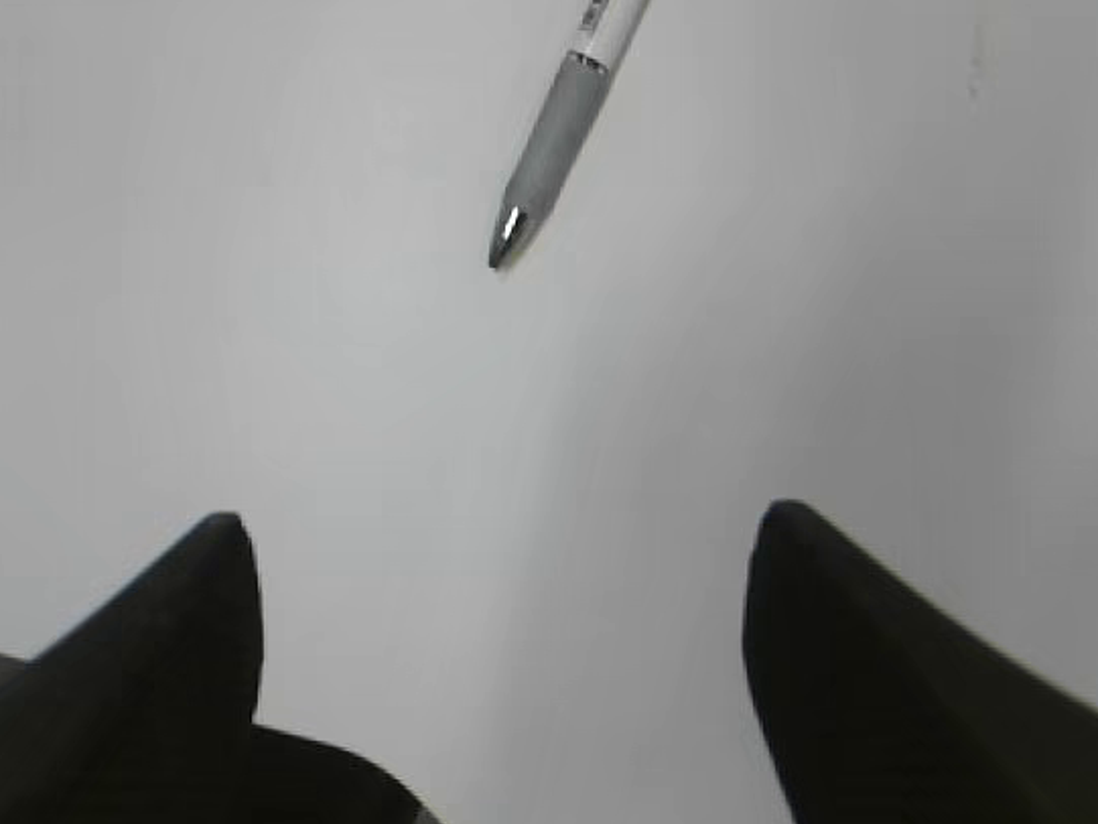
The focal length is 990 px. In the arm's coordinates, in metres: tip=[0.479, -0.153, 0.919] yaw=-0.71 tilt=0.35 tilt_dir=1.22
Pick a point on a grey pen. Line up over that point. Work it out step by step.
Grey pen: at (618, 7)
Going straight down, the gripper lands at: (562, 426)
Error right in the image ≈ 0.013 m
Error up in the image ≈ 0.103 m
Image right, in the arm's axes = (cos(yaw), sin(yaw)) = (cos(-0.71), sin(-0.71)) = (0.758, -0.652)
Image up, in the arm's axes = (-sin(yaw), cos(yaw)) = (0.652, 0.758)
Move = error right · image right + error up · image up = 0.013 · (0.758, -0.652) + 0.103 · (0.652, 0.758) = (0.077, 0.070) m
New position = tip + move = (0.479, -0.153) + (0.077, 0.070) = (0.556, -0.083) m
Distance to move = √(0.077² + 0.070²) = 0.104 m
Lined up to begin with (within 0.02 m)? 0.104 ≥ 0.02, so no
